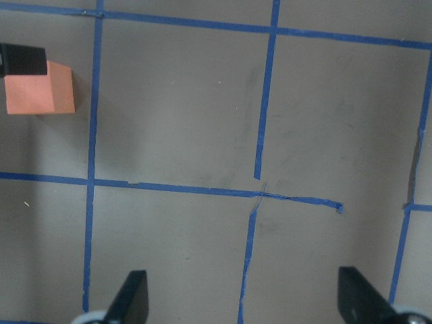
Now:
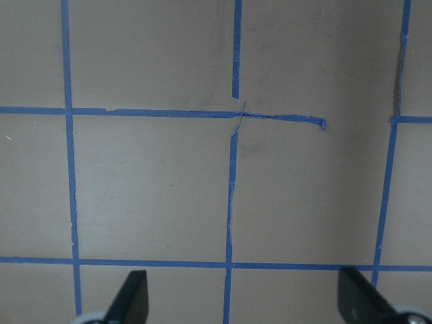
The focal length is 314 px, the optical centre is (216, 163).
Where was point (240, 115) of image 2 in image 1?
[260, 195]
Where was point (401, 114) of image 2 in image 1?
[415, 202]
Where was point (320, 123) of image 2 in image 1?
[337, 207]
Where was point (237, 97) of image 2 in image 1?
[258, 178]
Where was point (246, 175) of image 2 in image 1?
[262, 252]
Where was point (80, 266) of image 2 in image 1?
out of view
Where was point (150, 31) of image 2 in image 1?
[179, 110]
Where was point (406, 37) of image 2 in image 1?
[423, 132]
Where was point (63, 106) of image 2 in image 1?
[86, 177]
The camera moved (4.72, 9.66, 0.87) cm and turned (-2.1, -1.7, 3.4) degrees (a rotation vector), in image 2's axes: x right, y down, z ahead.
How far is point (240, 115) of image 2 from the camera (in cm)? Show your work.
Same point in image 1: (260, 195)
Lens distortion: small
Corrected for the turn = (260, 195) rotated by (2.1, 1.7, -3.4) degrees = (271, 181)
Shift in y = 181 − 115 = 66 px
Pixels from centre = 181 − 163 = 18 px
Depth = (focal length × move down − pixels from centre × move ahead) ÷ shift = (314 × 9.66 − 18 × 0.87) ÷ 66 = (3033.24 − 15.66) ÷ 66 = 3017.58 ÷ 66 = 45.7 cm
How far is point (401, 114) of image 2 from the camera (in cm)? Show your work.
Same point in image 1: (415, 202)
Lens distortion: small
Corrected for the turn = (415, 202) rotated by (2.1, 1.7, -3.4) degrees = (429, 179)
Shift in y = 179 − 114 = 65 px
Pixels from centre = 179 − 163 = 16 px
Depth = (focal length × move down − pixels from centre × move ahead) ÷ shift = (314 × 9.66 − 16 × 0.87) ÷ 65 = (3033.24 − 13.92) ÷ 65 = 3019.32 ÷ 65 = 46.5 cm
